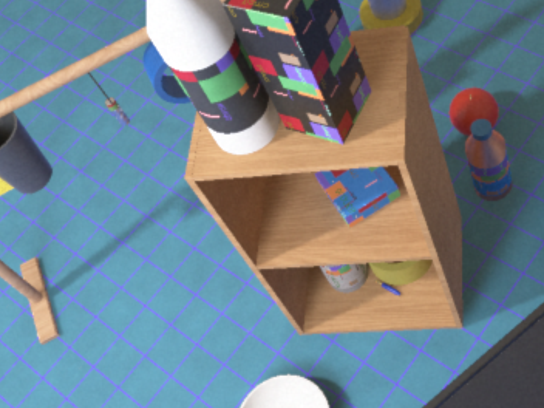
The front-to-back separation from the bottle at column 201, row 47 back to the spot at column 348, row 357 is 0.5 m.
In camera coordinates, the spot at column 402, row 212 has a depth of 1.2 m.
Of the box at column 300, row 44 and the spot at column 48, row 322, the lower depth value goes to the box at column 300, row 44.
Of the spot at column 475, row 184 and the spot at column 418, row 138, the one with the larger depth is the spot at column 475, row 184.
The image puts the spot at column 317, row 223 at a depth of 1.2 m.
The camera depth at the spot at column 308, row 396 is 1.3 m.
